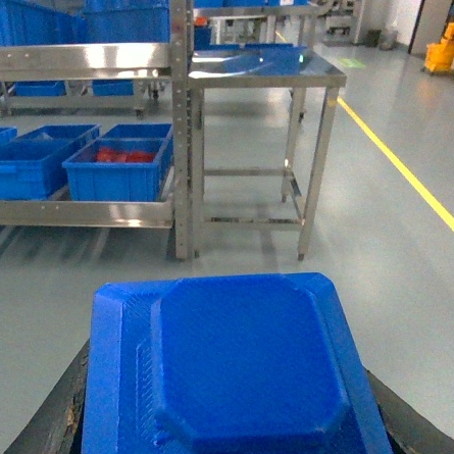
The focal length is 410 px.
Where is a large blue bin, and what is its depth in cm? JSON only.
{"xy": [228, 381], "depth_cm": 6.1}
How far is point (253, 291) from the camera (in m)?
0.070
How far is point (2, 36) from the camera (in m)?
1.322
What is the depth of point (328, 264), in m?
1.796
